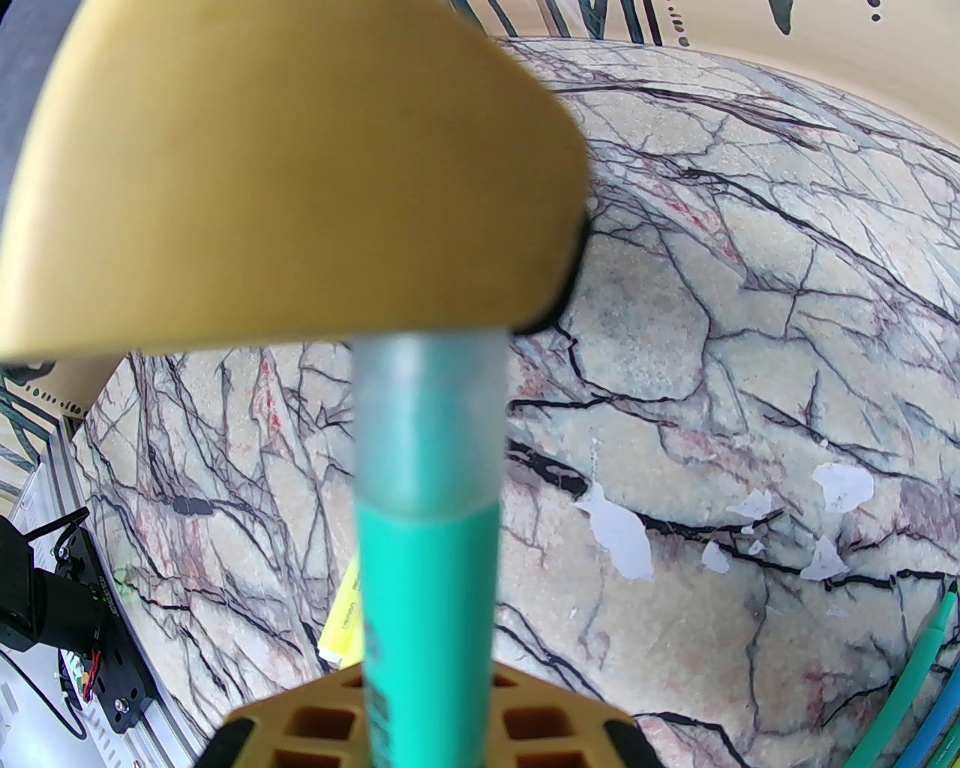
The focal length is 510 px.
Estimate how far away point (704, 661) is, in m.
0.161
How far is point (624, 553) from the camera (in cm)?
20.1
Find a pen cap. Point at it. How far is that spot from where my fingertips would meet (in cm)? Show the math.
Where the fingertips would meet: at (443, 639), depth ≈ 9.0 cm
Pen cap: at (427, 420), depth ≈ 4.0 cm
Ahead = object depth - fingertip depth = 4.0 - 9.0 = -5.0 cm
Right of the fingertips ≈ -0.3 cm
Down from the fingertips ≈ -4.6 cm
Distance = sqrt(ahead^2 + right^2 + down^2) = sqrt((-5.0)^2 + (-0.3)^2 + (-4.6)^2) = 6.8 cm
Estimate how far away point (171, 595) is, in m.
0.293
